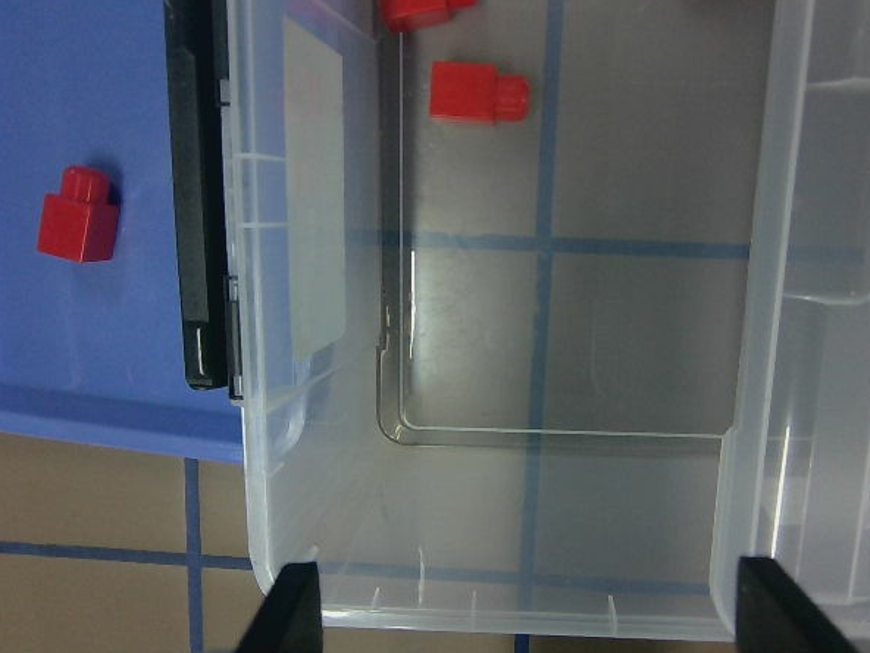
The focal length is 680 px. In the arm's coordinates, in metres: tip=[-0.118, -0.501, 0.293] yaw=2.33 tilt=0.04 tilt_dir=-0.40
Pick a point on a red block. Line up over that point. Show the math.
Red block: pixel (80, 219)
Spot straight below the gripper: (510, 357)
Offset right in the image ~ -0.268 m
Offset up in the image ~ 0.097 m
Image right, in the arm's axes = (cos(yaw), sin(yaw)) = (cos(2.33), sin(2.33)) = (-0.688, 0.725)
Image up, in the arm's axes = (-sin(yaw), cos(yaw)) = (-0.725, -0.688)
Move = offset right * image right + offset up * image up = -0.268 * (-0.688, 0.725) + 0.097 * (-0.725, -0.688) = (0.114, -0.261) m
New position = tip + move = (-0.118, -0.501) + (0.114, -0.261) = (-0.004, -0.762) m
Distance to move = sqrt(0.114**2 + (-0.261)**2) = 0.285 m
Already lined up (within 0.02 m)? 0.285 >= 0.02, so no
